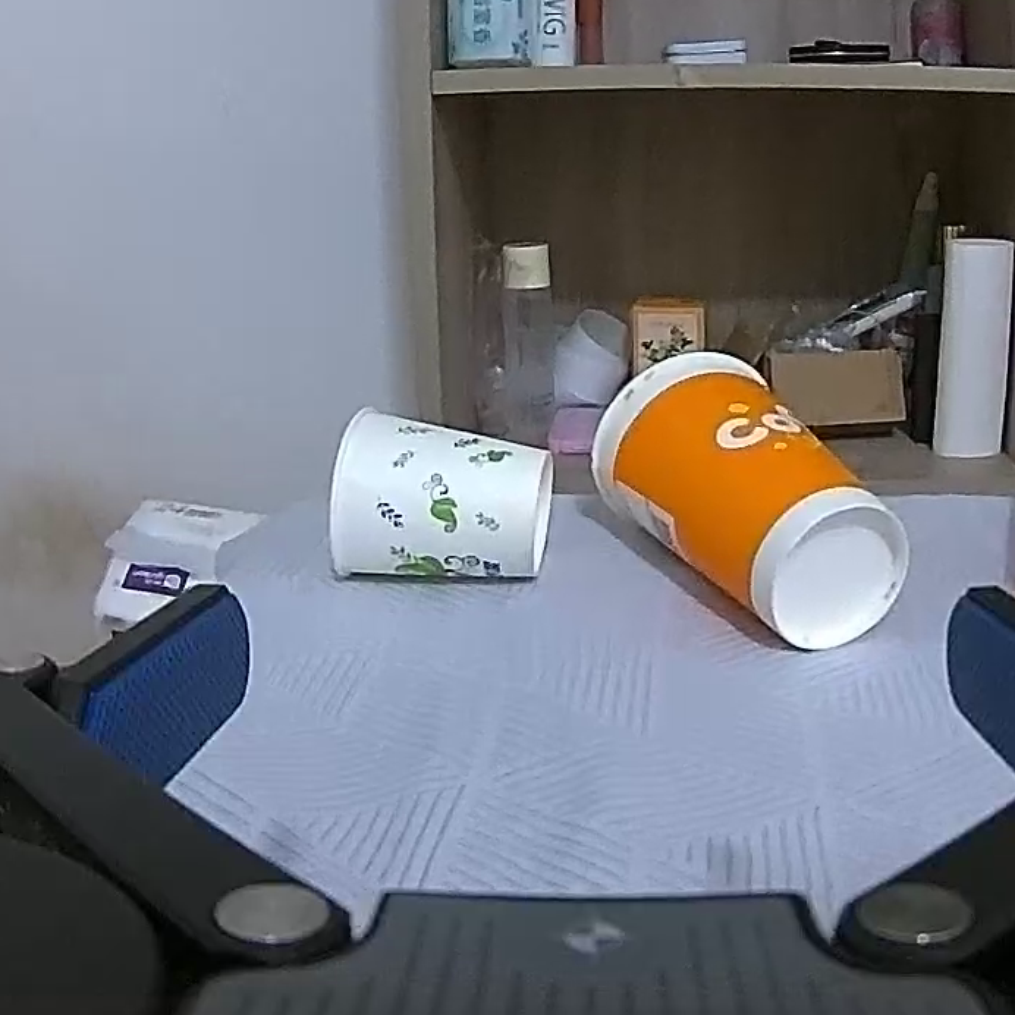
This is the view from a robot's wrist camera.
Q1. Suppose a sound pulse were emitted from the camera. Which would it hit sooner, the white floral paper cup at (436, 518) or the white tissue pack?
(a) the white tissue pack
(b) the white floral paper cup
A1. (b)

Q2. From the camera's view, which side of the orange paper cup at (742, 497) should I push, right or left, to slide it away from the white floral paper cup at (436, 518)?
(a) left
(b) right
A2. (a)

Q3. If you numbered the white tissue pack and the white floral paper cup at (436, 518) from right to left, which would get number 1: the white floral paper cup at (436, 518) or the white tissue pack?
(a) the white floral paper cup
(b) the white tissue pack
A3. (a)

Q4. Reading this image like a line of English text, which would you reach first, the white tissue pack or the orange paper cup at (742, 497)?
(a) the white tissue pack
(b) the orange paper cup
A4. (a)

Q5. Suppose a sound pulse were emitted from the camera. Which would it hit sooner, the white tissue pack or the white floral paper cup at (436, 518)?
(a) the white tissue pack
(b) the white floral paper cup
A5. (b)

